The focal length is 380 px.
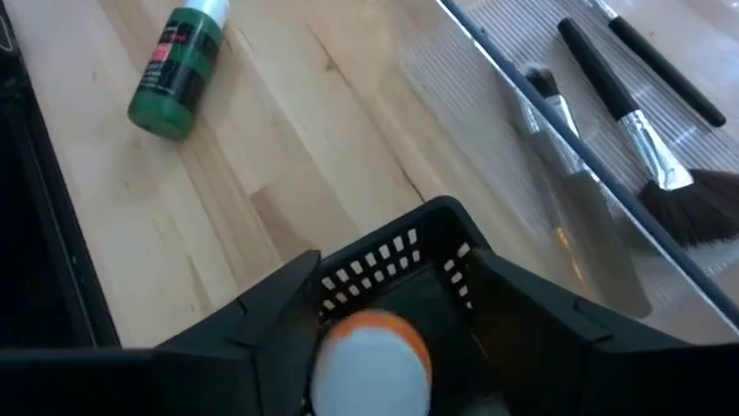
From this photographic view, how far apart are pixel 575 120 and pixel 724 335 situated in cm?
12.4

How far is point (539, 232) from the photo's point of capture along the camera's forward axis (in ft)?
0.67

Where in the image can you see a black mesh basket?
[398, 257]

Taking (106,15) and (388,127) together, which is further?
(106,15)

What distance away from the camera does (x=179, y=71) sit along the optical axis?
0.22 metres

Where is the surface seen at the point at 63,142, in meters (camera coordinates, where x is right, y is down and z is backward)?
(-0.203, -0.044, -0.252)

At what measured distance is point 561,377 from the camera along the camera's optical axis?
70mm

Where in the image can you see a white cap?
(371,363)

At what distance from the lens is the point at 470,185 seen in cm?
21.6

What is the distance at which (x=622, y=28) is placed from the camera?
22.8 cm

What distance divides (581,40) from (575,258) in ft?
0.43

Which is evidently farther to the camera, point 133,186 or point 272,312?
point 133,186

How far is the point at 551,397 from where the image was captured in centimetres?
7.4

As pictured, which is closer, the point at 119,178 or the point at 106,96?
the point at 119,178

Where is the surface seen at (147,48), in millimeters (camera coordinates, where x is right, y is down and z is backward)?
(-157, -113, -270)

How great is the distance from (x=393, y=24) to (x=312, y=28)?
0.05 metres

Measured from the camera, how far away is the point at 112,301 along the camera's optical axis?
216 mm

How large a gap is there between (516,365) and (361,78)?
0.20 m

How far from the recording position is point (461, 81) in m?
0.24
